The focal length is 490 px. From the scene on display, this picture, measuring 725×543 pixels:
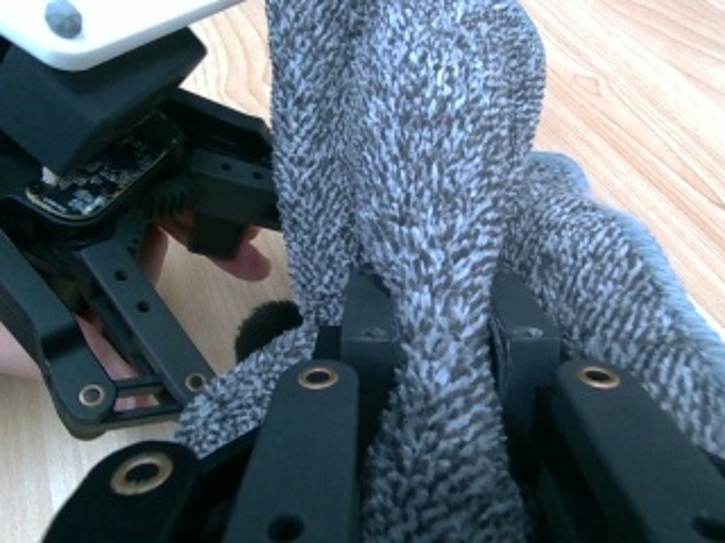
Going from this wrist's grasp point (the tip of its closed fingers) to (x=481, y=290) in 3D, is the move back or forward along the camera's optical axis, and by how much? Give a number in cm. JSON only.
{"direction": "back", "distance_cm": 3.0}

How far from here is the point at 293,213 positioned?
4.08 inches

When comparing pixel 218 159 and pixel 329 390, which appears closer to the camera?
pixel 329 390

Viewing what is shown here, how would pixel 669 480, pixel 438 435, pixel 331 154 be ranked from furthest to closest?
1. pixel 331 154
2. pixel 438 435
3. pixel 669 480

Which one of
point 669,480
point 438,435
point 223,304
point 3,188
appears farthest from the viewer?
point 223,304

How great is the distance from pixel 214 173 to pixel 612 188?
192 millimetres

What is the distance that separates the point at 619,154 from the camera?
0.819 ft

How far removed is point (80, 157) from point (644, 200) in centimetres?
23.7

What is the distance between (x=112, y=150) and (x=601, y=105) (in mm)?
248

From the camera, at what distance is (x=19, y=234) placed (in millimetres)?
124

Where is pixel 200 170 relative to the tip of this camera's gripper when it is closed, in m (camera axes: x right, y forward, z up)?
(-0.064, 0.040, 0.037)

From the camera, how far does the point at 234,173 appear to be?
15.8 cm

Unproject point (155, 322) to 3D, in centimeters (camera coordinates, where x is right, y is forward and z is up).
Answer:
(-5.2, 12.7, -1.3)

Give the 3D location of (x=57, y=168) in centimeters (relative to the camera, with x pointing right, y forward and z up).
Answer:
(-6.7, 11.2, 2.3)

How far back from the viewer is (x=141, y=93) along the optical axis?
10.9 centimetres

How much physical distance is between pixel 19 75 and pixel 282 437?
0.308 ft

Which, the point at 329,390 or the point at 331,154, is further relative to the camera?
the point at 331,154

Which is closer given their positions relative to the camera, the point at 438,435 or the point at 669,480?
the point at 669,480

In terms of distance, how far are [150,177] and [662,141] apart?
0.810 feet

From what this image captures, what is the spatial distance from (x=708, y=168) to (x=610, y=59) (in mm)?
90

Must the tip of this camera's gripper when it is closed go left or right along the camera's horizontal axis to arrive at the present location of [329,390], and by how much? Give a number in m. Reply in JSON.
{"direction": "left", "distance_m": 0.019}

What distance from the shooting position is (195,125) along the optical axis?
0.155m

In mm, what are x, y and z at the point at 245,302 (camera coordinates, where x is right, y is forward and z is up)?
(-56, 242, -15)

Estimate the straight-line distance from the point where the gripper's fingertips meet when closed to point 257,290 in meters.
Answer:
0.148

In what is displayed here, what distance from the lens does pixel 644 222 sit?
230mm

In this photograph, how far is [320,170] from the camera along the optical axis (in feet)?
0.325

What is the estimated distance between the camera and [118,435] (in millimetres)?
220
